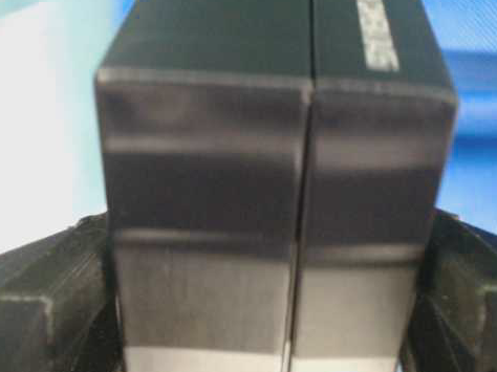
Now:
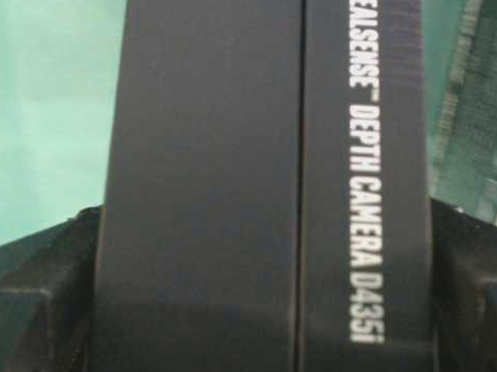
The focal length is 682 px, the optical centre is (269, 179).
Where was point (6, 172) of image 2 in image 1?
out of view
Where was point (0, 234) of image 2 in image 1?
out of view
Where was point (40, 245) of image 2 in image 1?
on the gripper
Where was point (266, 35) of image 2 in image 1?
out of view
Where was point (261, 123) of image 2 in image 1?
out of view
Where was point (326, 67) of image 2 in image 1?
out of view
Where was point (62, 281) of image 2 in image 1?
on the gripper
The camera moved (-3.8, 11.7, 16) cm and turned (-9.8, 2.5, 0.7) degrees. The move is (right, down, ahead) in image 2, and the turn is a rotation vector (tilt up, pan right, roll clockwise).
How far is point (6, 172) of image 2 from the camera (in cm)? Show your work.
Match in image 1: out of view, so can't triangulate
Estimated depth ≈ 29.3 cm
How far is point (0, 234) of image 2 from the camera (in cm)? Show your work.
Match in image 1: out of view, so can't triangulate
Estimated depth ≈ 31.5 cm
